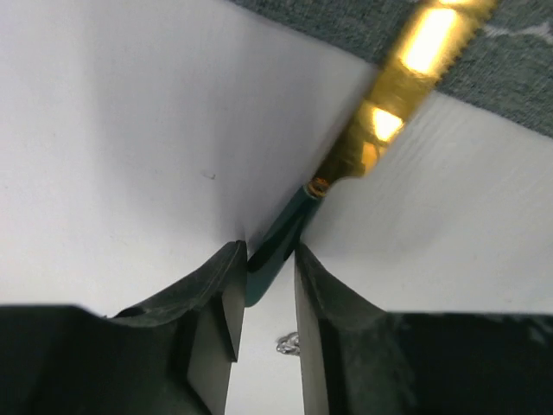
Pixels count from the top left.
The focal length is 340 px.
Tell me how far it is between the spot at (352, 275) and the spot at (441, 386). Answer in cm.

12.8 centimetres

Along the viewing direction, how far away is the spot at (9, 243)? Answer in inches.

7.0 inches

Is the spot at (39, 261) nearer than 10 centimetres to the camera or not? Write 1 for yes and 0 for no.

0

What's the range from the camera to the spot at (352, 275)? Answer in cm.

15.5 centimetres

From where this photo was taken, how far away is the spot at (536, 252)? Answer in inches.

5.1 inches

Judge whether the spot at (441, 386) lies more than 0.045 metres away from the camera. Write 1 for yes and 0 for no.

0

